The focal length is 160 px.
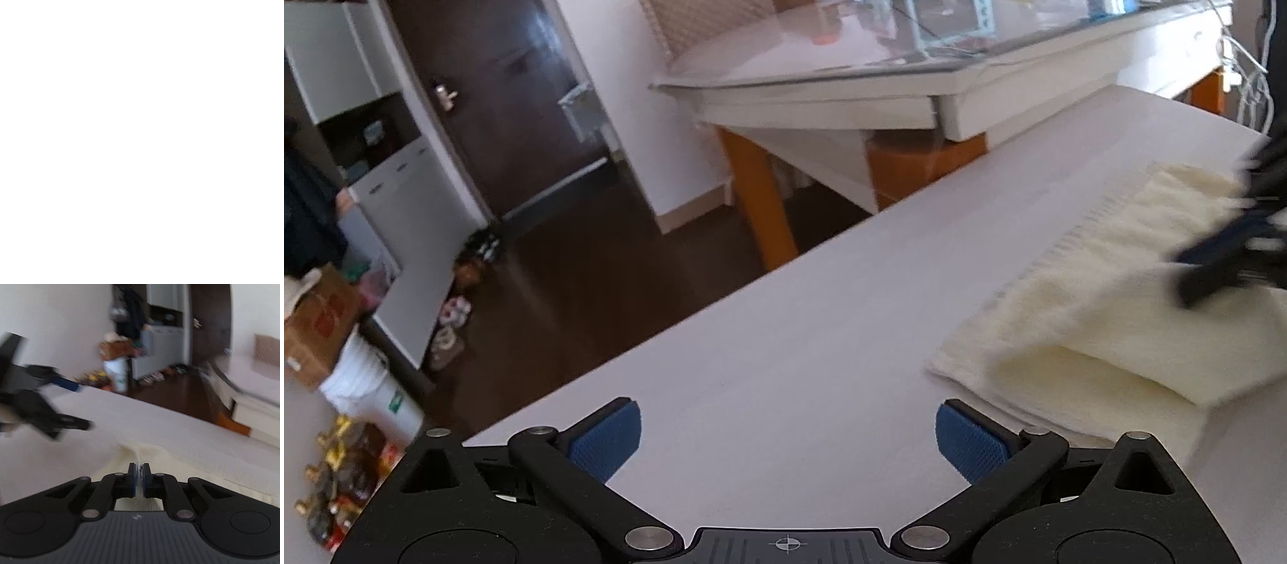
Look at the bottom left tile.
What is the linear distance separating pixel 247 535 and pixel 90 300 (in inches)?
90.89

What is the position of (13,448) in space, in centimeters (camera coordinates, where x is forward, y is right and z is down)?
(27.0, -28.1, 5.2)

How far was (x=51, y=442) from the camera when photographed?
288 millimetres

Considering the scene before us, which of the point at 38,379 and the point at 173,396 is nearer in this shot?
the point at 38,379

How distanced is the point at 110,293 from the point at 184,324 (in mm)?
1736

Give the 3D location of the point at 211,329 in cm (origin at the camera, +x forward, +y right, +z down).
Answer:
(257.8, 144.7, -191.9)

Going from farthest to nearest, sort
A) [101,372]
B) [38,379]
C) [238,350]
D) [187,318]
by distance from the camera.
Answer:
[187,318] > [101,372] > [238,350] > [38,379]

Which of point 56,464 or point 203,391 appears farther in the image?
point 203,391

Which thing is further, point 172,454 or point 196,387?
point 196,387

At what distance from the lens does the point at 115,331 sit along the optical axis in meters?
2.03

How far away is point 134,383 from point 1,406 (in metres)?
2.20

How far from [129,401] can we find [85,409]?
12.2 centimetres

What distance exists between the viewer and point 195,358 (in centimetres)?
313.8

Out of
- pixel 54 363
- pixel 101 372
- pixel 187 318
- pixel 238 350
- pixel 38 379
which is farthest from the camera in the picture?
pixel 187 318

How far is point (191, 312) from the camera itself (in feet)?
8.62

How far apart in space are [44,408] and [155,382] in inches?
93.67

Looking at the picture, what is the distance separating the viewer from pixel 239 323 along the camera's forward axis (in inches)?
45.14

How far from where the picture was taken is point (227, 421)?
1.011 feet

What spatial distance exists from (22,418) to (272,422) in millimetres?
415

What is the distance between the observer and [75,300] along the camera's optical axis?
4.547ft

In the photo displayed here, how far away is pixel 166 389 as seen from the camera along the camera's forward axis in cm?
224.3

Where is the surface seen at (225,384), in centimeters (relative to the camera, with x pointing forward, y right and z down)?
(28.6, 17.4, -8.1)

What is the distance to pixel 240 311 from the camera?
1.07 meters
